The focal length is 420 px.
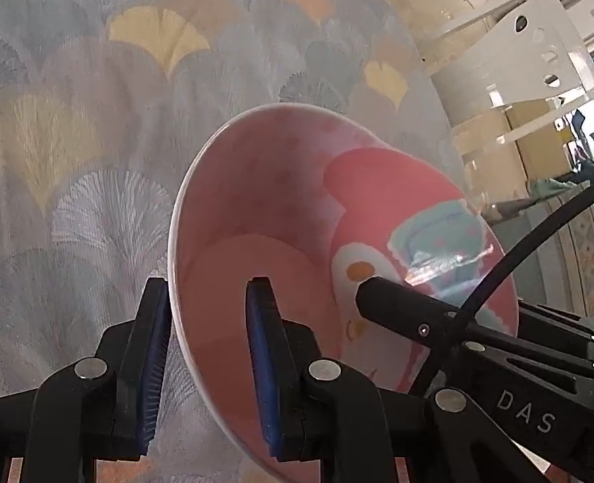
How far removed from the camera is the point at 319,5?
0.284 m

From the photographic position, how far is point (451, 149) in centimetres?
35.0

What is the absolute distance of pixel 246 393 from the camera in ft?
0.500

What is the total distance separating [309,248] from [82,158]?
0.108m

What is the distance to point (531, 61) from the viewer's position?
2.934 feet

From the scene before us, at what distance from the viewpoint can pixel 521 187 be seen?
2583mm

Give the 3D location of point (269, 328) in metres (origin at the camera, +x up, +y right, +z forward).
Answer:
(-0.021, -0.006, 0.099)

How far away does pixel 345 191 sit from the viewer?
180 mm

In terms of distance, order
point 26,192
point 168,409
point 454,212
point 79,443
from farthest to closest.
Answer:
point 454,212 > point 168,409 > point 26,192 > point 79,443

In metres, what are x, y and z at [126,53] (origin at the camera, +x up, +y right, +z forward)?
(0.089, -0.079, 0.170)

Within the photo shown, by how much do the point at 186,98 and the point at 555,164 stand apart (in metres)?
3.021

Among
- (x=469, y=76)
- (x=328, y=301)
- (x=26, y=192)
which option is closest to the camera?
(x=26, y=192)

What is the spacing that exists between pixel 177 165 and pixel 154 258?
0.145 feet

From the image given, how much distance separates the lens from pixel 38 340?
0.402 feet

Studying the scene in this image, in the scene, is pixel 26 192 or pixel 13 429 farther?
pixel 26 192

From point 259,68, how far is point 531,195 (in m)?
2.134

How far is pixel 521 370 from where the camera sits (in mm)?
102

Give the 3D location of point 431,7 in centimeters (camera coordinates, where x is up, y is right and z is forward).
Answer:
(174.8, 115.4, 278.0)

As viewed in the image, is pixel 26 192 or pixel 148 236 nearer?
pixel 26 192

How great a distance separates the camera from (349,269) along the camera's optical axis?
195mm

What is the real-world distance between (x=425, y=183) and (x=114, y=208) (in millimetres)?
131

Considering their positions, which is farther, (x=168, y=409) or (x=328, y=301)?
(x=328, y=301)

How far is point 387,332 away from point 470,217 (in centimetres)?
6.1
